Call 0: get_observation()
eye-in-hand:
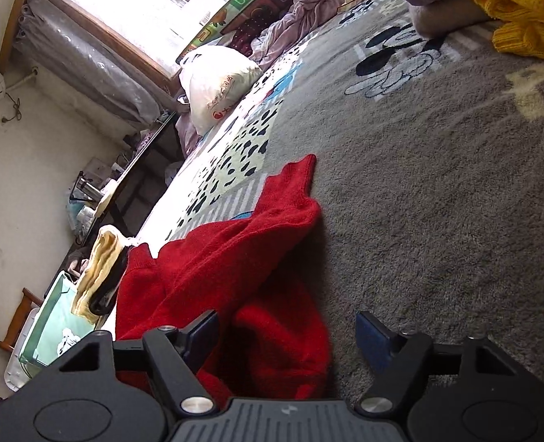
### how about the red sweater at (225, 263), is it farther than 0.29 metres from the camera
no

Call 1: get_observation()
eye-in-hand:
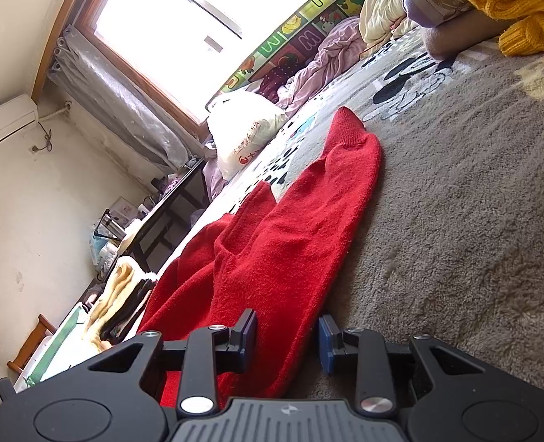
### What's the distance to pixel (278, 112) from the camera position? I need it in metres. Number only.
1.211

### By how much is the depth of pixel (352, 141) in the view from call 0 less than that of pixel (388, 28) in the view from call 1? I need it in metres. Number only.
0.559

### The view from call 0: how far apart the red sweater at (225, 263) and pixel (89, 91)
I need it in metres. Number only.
2.348

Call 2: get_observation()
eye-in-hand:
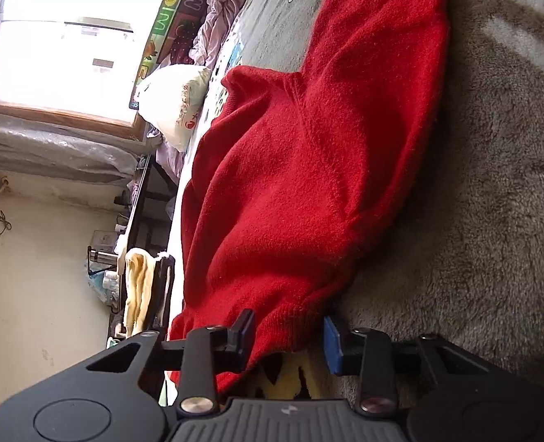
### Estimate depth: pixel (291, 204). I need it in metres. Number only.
0.152

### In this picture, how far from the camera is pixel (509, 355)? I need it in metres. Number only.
0.068

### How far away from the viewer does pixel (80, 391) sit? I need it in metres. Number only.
0.050

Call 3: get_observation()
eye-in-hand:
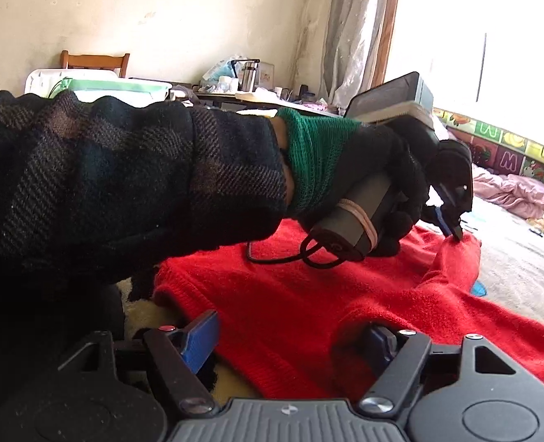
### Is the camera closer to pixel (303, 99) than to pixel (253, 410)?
no

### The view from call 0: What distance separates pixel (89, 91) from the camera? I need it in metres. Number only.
1.830

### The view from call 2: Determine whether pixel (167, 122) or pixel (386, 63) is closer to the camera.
pixel (386, 63)

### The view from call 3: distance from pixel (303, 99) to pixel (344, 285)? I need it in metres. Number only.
2.267

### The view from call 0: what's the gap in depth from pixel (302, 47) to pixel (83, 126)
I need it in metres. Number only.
1.182

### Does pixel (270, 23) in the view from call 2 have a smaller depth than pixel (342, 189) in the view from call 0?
no

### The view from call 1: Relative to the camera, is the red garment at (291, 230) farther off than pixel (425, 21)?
no

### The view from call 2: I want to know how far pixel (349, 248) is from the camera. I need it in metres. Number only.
0.126

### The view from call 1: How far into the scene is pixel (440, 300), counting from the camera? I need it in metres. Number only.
0.100

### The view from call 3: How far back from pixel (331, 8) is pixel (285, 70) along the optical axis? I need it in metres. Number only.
0.388

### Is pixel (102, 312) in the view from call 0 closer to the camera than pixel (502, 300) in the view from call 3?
no

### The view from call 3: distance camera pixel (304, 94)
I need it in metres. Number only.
2.299

